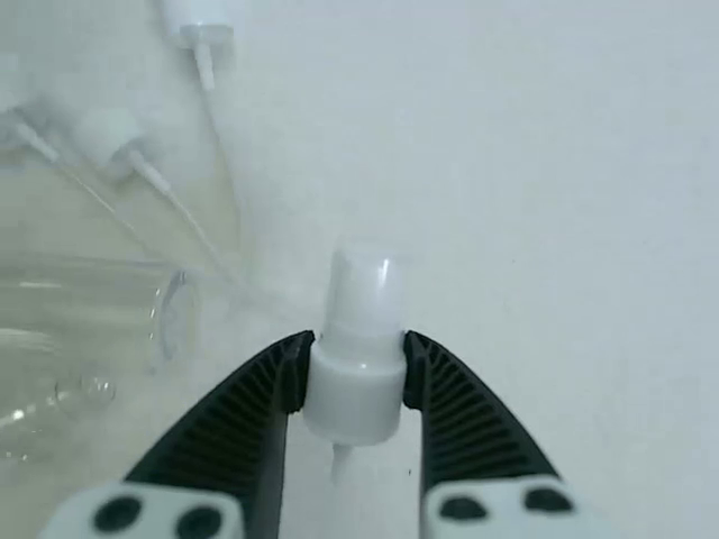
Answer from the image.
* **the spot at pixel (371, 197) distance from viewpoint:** 0.190 metres
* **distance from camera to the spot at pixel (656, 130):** 0.179 metres
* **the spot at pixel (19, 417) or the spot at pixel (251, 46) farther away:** the spot at pixel (19, 417)
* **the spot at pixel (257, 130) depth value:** 0.191 metres
